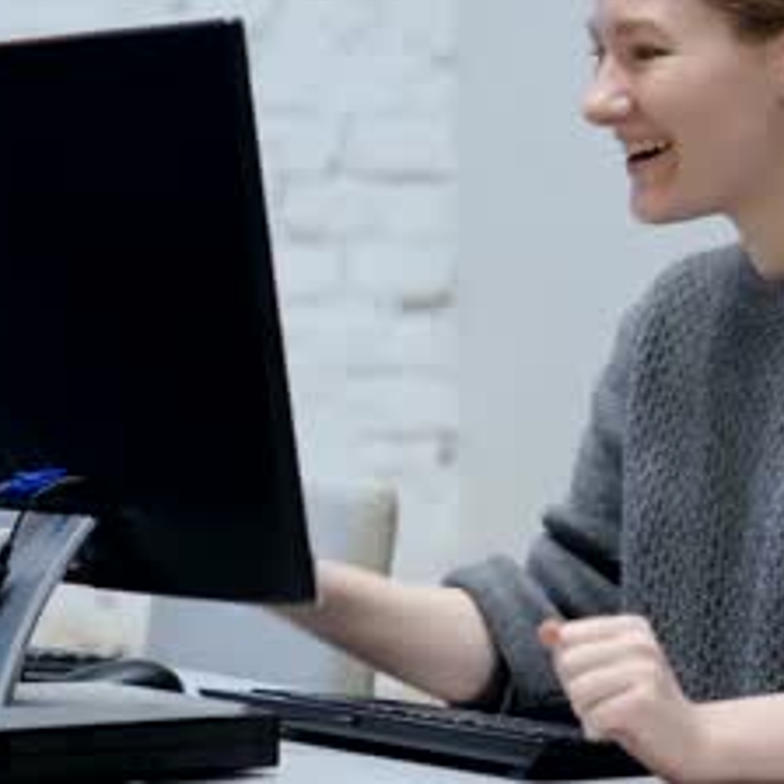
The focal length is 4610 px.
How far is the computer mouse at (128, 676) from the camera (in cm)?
322.0
